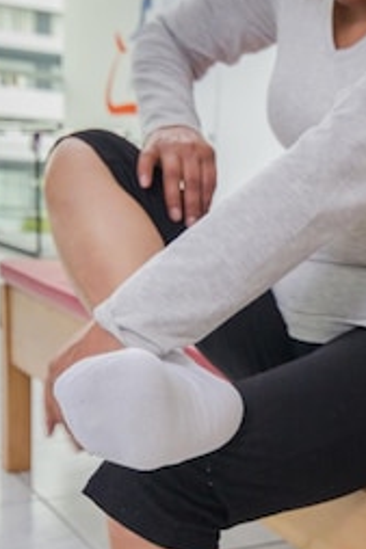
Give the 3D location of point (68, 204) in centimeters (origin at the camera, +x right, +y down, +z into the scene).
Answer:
(-13, -8, 105)

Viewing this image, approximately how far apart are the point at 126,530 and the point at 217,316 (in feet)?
0.75

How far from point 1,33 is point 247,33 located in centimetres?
664

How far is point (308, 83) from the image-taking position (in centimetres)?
101

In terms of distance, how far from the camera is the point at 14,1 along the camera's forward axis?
7682 mm

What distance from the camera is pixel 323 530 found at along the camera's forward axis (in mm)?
921

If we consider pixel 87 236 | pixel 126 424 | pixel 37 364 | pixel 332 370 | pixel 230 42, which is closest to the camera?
pixel 126 424

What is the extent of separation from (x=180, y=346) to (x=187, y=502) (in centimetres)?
13

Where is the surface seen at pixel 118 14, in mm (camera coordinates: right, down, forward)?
(-462, -1915, 7139)

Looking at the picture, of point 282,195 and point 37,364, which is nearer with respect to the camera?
point 282,195

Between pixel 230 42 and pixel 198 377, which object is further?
pixel 230 42

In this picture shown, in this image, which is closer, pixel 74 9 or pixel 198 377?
pixel 198 377

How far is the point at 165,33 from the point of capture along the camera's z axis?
4.35ft

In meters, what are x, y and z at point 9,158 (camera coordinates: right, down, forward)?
(-1.36, -0.90, 7.60)

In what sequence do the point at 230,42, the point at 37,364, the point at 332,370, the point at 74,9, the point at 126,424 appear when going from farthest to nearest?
the point at 74,9 > the point at 37,364 > the point at 230,42 > the point at 332,370 > the point at 126,424

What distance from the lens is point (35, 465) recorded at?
216 cm

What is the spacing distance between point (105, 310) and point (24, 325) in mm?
1258

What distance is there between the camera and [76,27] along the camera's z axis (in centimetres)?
784

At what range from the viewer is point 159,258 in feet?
2.38

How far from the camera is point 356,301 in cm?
93

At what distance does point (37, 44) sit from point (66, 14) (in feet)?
1.23

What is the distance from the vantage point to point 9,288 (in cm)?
206

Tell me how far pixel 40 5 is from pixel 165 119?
7.15m
